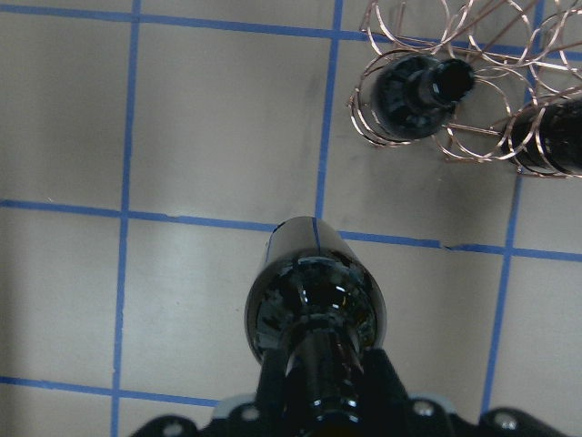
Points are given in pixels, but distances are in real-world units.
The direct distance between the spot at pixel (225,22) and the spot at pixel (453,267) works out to 40.9cm.
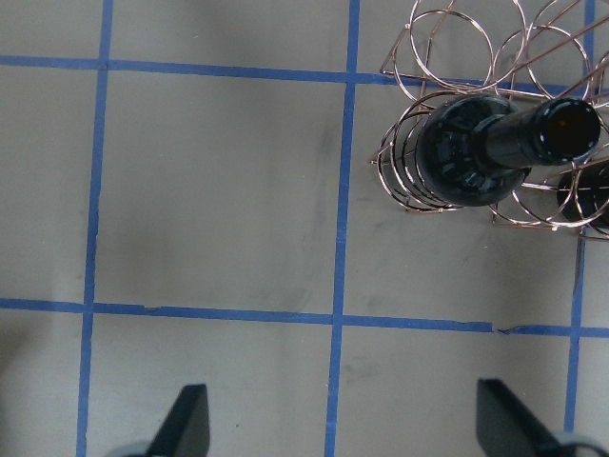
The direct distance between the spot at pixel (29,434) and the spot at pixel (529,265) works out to 52.2cm.
